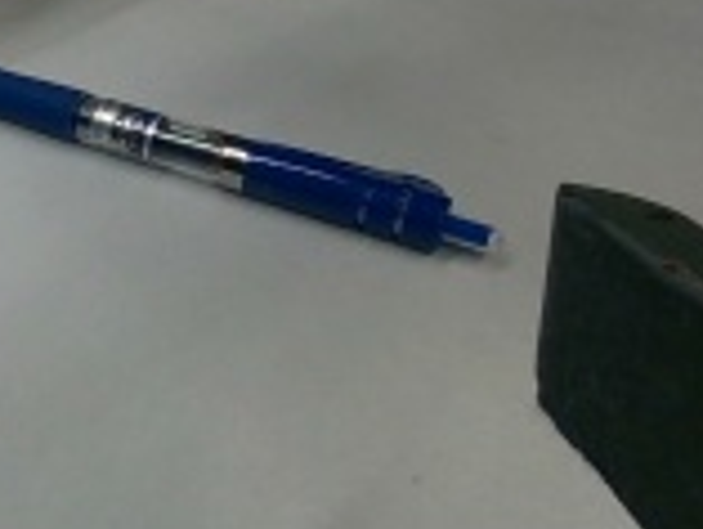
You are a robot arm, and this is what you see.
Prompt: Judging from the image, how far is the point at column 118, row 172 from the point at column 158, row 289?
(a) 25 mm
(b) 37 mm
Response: b

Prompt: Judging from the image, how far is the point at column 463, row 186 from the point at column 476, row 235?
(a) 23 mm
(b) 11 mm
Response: a

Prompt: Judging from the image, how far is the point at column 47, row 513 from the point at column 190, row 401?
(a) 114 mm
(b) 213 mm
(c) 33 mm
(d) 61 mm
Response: c

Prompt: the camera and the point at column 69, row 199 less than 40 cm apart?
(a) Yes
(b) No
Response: a

